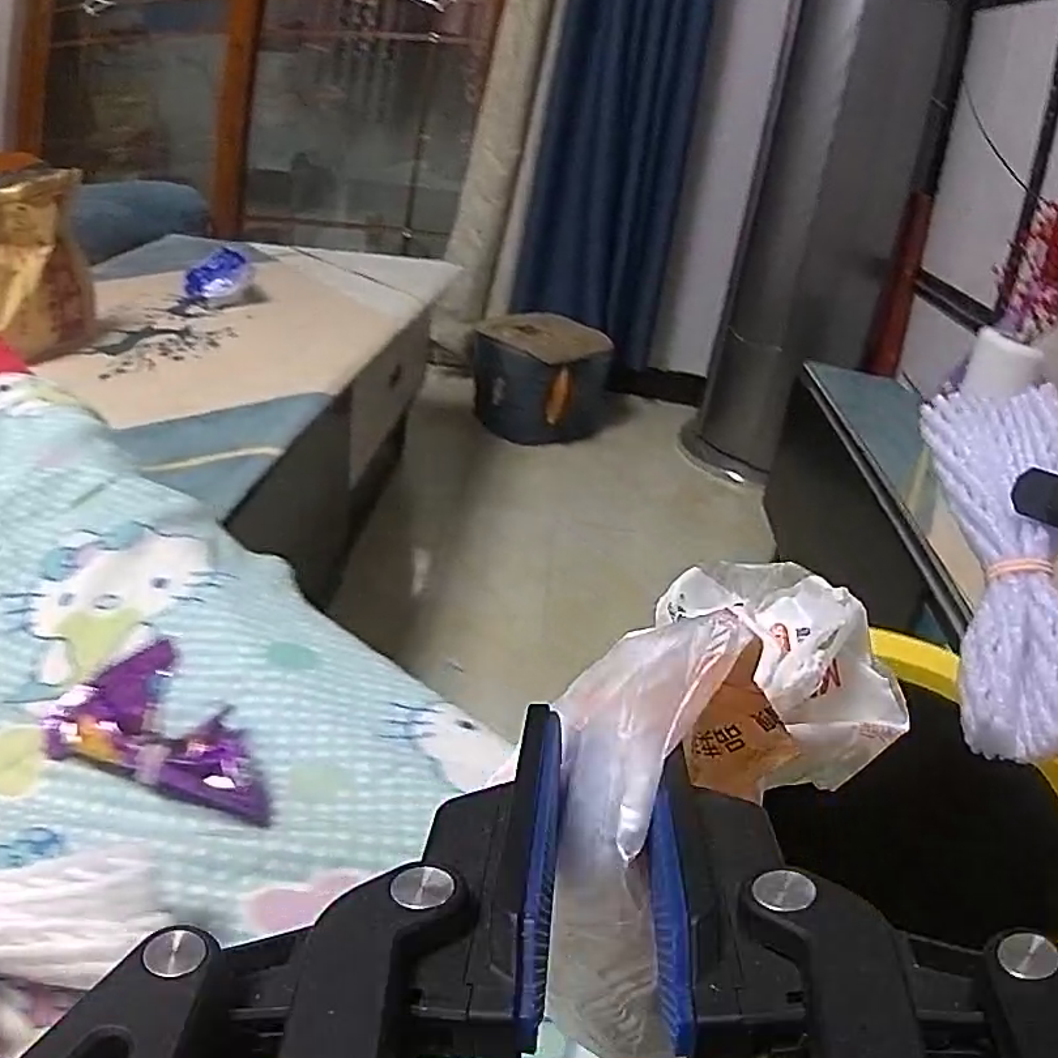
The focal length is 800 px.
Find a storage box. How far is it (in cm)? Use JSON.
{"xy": [541, 376], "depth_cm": 179.6}
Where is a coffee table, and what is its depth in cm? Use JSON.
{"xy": [295, 329], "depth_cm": 109.6}
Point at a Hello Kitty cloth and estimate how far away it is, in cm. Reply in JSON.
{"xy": [110, 592], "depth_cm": 29.6}
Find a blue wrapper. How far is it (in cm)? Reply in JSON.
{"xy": [220, 276], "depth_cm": 111.5}
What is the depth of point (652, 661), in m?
0.116
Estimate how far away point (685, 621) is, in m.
0.121
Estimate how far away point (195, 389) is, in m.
0.856
